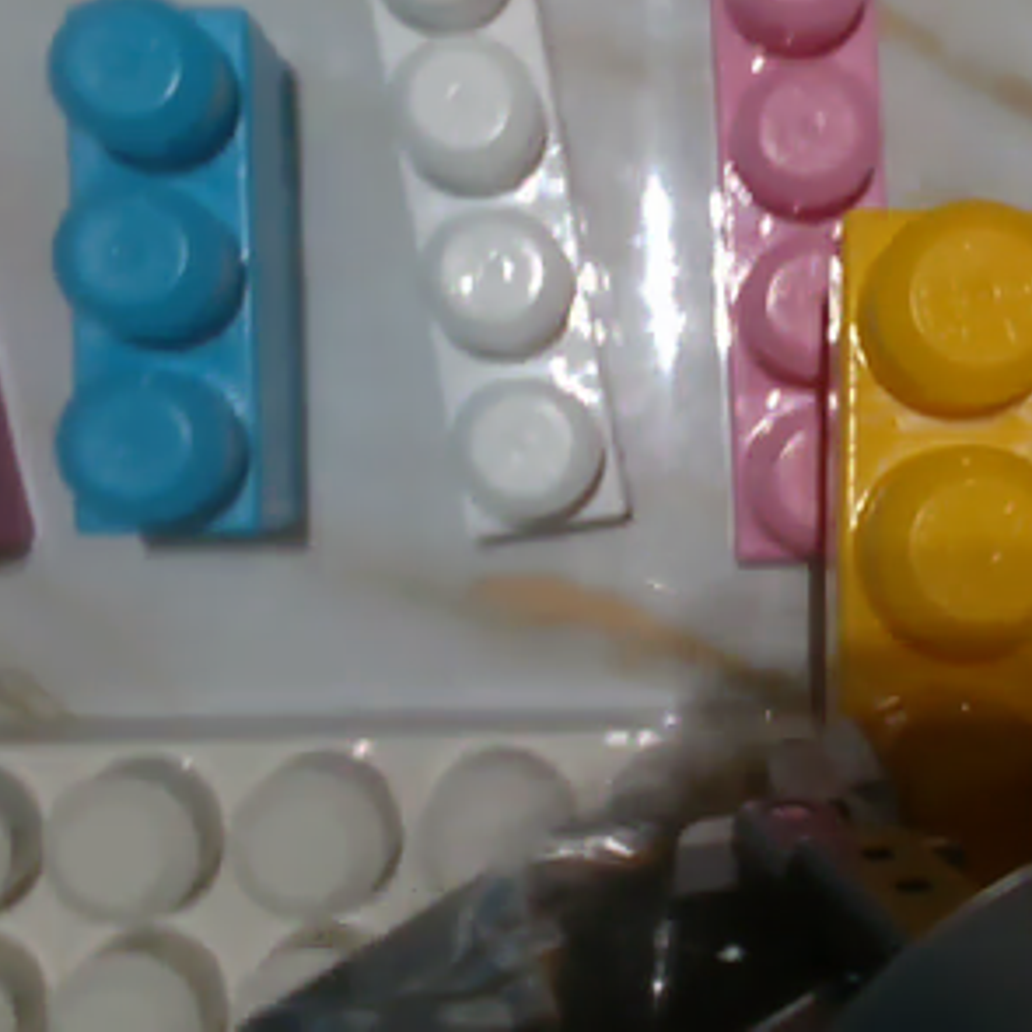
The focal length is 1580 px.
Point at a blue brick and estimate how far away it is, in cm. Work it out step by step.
Location: (173, 85)
Endpoints: (169, 3), (183, 531)
Apparent size = √((183 - 169)² + (531 - 3)²) = 528 px
True size ≈ 8.7 cm
Depth = focal length · true size / apparent size = 1580 · 8.7 / 528 = 26.0 cm
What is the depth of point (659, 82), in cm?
31.7
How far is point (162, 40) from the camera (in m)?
0.26
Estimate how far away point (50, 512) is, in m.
0.31
